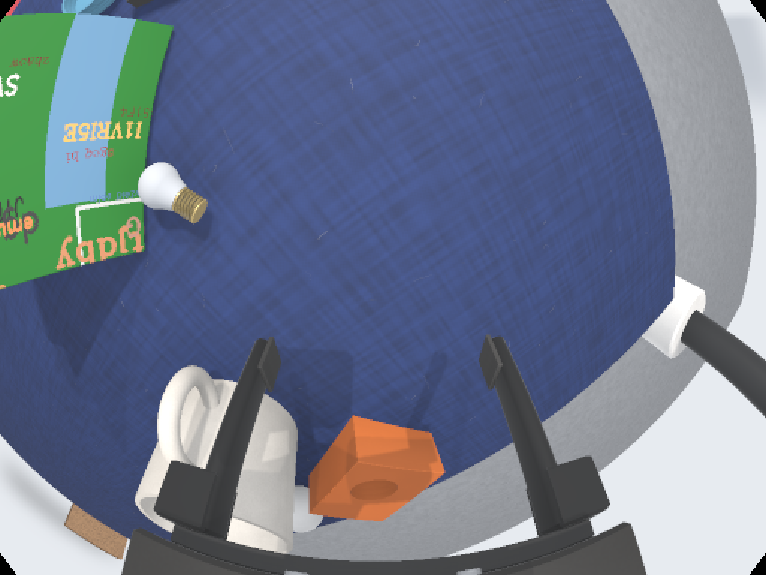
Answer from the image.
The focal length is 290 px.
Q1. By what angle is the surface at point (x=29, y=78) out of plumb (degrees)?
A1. Roughly 38°.

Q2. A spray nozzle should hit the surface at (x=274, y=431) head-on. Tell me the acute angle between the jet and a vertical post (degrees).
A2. Roughly 90°.

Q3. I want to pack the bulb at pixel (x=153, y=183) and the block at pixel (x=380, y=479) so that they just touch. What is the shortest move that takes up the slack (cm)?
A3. Roughly 14.2 centimeters.

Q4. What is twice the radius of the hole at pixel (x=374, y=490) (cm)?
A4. Roughly 3.2 centimeters.

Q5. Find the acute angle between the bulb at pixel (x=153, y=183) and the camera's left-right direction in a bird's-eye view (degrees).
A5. Roughly 36°.

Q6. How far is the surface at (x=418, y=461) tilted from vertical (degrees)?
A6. Roughly 1°.

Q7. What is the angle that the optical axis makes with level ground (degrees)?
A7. Roughly 65°.

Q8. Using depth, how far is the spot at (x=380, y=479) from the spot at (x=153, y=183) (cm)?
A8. Roughly 22.3 centimeters.

